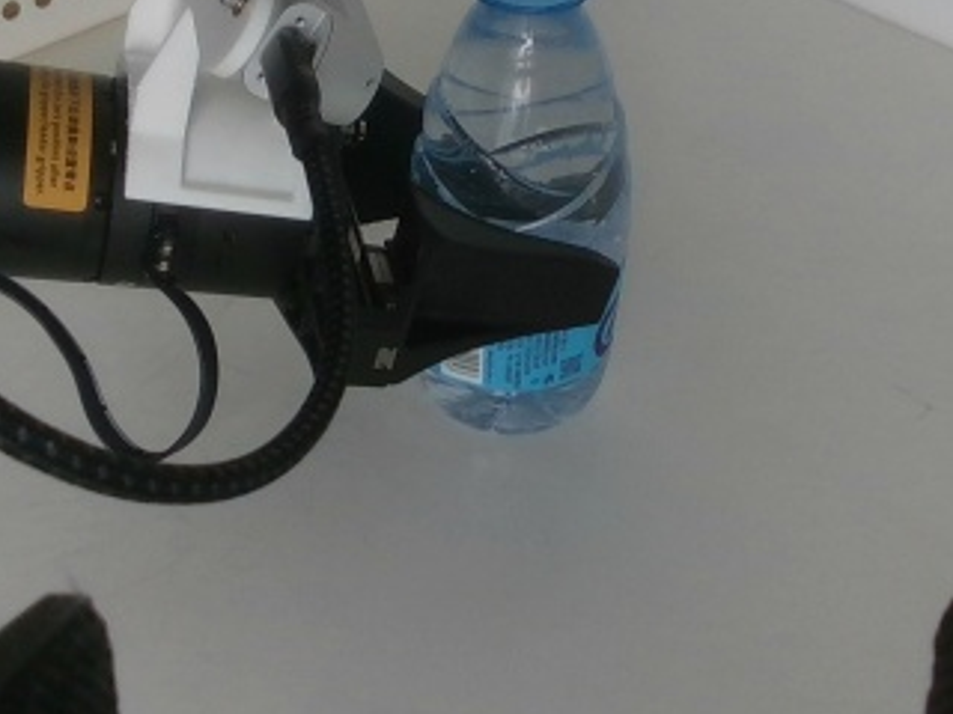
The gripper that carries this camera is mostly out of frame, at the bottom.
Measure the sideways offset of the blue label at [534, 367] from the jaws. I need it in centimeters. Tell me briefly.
Should be 1.7 cm right.
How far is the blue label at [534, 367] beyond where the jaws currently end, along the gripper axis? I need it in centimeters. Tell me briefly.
Around 30.0 cm to go.
